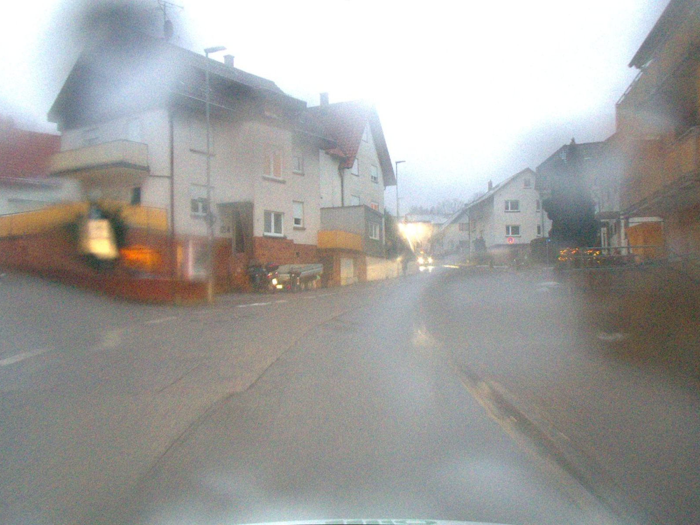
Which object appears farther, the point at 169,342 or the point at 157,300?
the point at 157,300

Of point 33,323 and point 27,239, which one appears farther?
point 27,239

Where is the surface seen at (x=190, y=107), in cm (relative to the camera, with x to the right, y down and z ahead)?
(-706, -653, 3113)

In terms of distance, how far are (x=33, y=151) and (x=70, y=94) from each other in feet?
66.5

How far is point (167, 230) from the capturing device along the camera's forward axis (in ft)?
99.4

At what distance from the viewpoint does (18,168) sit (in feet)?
161

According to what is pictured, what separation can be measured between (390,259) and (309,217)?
1109 centimetres

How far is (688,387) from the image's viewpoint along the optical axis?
24.1ft

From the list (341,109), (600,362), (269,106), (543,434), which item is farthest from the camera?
(341,109)

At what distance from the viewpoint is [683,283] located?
16253 millimetres

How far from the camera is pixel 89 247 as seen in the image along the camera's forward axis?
2307 cm

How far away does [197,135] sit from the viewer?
105 feet

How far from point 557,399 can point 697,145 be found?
12.2m

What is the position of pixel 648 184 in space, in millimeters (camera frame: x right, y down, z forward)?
(9200, -2294, 21855)

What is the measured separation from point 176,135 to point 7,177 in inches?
919

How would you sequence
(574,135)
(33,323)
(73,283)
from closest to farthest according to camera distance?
(33,323), (73,283), (574,135)

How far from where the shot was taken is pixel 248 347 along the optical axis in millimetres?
11399

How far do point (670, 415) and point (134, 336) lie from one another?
31.6ft

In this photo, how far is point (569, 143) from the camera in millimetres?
43927

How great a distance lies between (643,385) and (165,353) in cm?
690

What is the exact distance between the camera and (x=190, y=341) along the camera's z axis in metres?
12.1

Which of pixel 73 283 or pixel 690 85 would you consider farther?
pixel 73 283

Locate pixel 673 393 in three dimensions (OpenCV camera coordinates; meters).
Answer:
(3.30, 1.27, 7.25)
